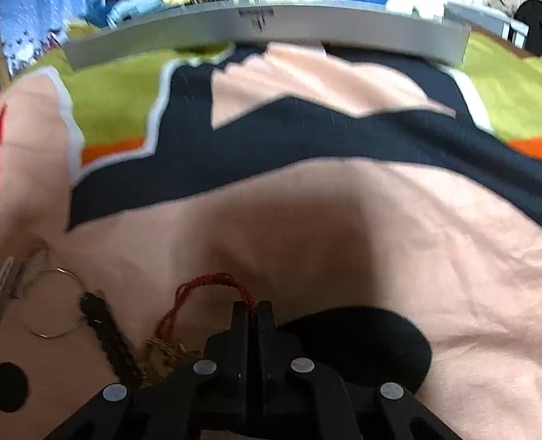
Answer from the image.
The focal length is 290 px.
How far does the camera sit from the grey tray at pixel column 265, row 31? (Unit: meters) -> 0.174m
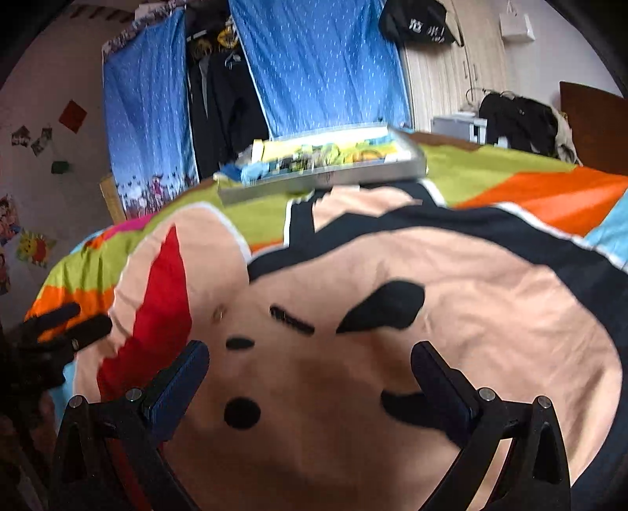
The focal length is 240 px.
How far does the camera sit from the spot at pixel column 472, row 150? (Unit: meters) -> 0.408m
